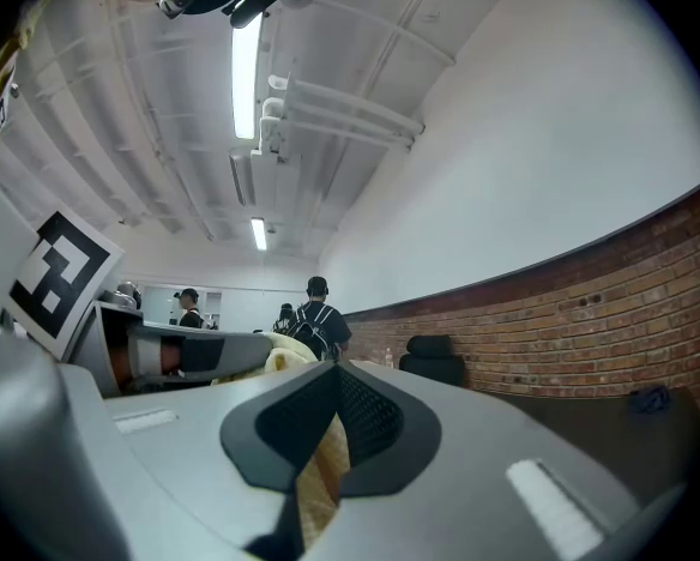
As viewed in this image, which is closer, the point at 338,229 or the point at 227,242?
the point at 338,229

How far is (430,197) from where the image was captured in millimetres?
1298

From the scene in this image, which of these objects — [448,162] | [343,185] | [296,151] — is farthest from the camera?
[343,185]

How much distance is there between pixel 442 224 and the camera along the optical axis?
3.965 ft

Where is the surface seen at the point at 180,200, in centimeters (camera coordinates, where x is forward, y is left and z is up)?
(258.0, 339.0, 157.9)

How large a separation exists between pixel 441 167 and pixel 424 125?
533 millimetres

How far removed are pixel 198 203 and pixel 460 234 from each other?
4.012m

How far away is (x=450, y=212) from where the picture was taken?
3.744 feet

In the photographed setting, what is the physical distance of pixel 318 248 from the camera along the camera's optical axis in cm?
447.3

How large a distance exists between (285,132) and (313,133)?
1.042 ft

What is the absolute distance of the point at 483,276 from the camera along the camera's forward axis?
0.933m

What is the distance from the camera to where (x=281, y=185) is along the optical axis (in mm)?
1826

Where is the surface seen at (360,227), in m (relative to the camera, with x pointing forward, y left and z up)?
(2.539, -0.151, 0.767)

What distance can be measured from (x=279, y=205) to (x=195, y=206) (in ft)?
6.576

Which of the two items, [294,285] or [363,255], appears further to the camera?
[294,285]

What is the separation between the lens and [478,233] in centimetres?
95.0

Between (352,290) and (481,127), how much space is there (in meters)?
2.365

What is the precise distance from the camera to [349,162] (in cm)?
200.7

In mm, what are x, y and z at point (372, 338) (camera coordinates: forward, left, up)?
(2392, -302, -785)

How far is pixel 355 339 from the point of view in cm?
291.0

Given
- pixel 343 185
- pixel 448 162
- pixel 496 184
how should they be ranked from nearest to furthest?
pixel 496 184, pixel 448 162, pixel 343 185

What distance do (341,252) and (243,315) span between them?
9.420 feet

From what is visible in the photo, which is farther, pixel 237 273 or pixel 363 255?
pixel 237 273
